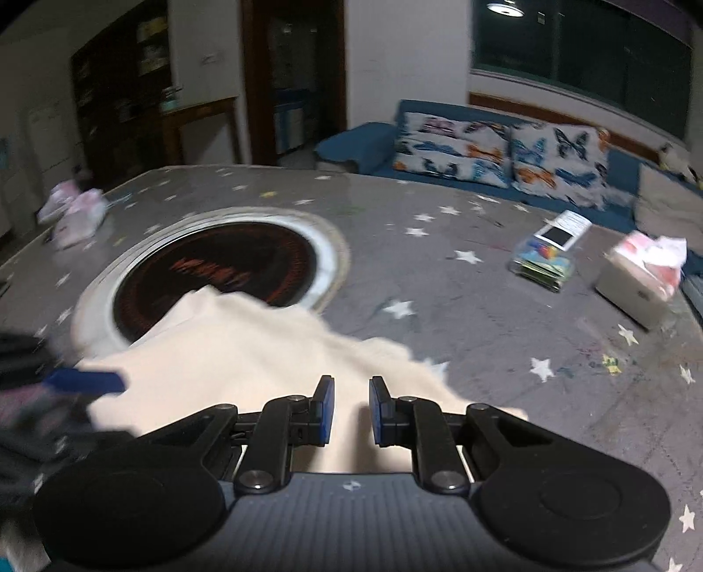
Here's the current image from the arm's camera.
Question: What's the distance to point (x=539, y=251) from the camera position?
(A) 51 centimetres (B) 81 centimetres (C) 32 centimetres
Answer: C

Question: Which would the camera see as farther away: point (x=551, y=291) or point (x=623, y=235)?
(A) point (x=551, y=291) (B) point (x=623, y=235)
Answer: B

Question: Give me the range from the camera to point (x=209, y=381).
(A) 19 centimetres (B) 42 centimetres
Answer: A

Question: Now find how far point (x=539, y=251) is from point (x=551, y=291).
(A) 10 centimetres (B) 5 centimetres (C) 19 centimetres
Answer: B

